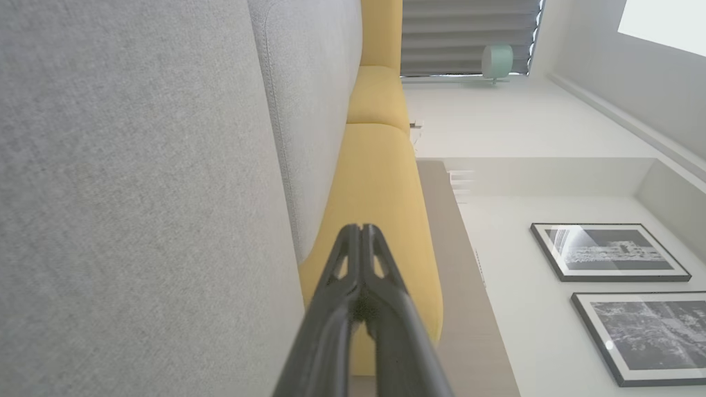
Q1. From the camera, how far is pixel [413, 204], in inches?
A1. 44.6 in.

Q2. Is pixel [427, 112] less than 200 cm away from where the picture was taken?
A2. No.

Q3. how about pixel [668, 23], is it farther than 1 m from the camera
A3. Yes.

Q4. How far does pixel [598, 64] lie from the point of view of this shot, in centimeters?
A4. 287.6 cm.

